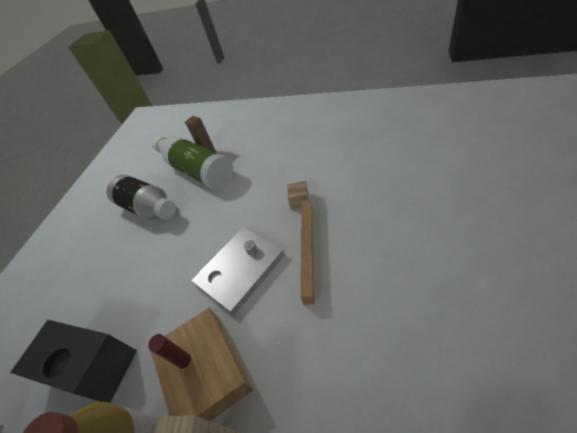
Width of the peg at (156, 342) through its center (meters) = 0.016
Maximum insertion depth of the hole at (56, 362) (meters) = 0.009
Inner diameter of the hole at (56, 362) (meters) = 0.029
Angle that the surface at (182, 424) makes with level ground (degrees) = 0
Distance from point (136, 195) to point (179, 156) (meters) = 0.096
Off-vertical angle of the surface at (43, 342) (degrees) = 90
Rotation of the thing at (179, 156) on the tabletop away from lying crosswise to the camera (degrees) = 39
